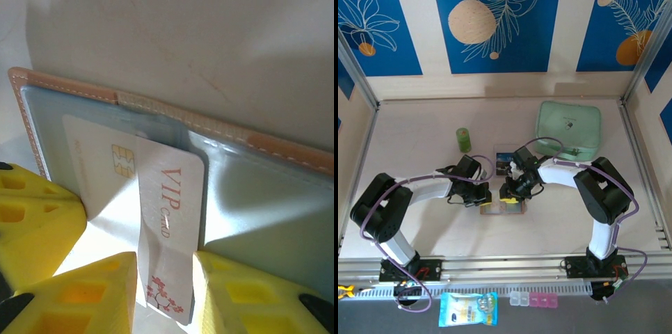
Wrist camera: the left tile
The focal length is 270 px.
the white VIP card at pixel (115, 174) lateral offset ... left by 1.8 cm
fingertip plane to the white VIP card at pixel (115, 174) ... 1.6 cm
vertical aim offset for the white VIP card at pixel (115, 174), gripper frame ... up by 2.7 cm
